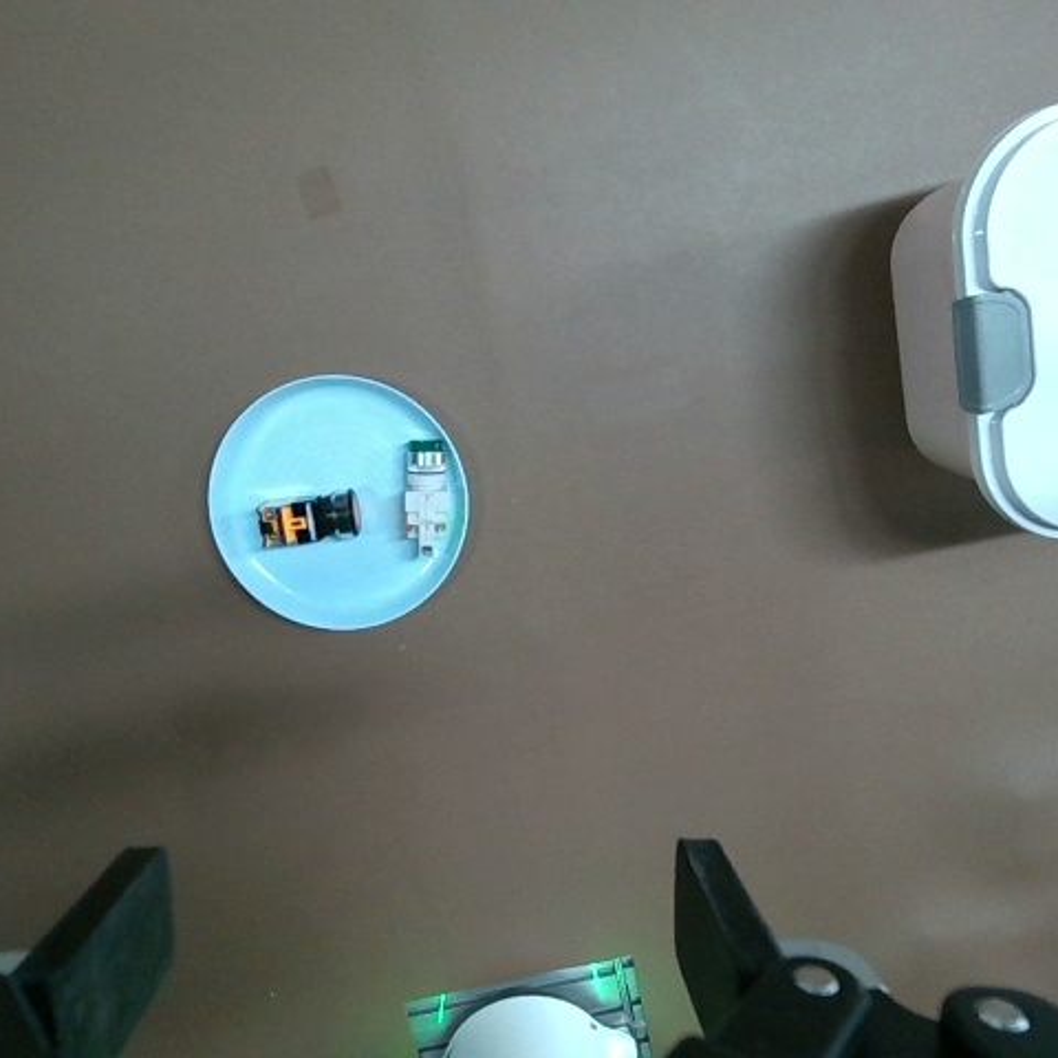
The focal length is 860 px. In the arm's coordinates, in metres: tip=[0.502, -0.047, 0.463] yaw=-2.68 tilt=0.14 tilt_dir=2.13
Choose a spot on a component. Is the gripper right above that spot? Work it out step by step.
Component: at (424, 501)
Where the gripper would land: (459, 479)
Error right in the picture ≈ -0.024 m
Error up in the picture ≈ -0.012 m
Picture right, in the arm's axes = (cos(yaw), sin(yaw)) = (cos(-2.68), sin(-2.68)) = (-0.895, -0.445)
Picture up, in the arm's axes = (-sin(yaw), cos(yaw)) = (0.445, -0.895)
Move = error right × picture right + error up × picture up = -0.024 × (-0.895, -0.445) + (-0.012) × (0.445, -0.895) = (0.016, 0.021) m
Goal = tip + move = (0.502, -0.047) + (0.016, 0.021) = (0.518, -0.026) m
Distance to move = √(0.016² + 0.021²) = 0.026 m
Lined up (within 0.02 m)? 0.026 ≥ 0.02, so no
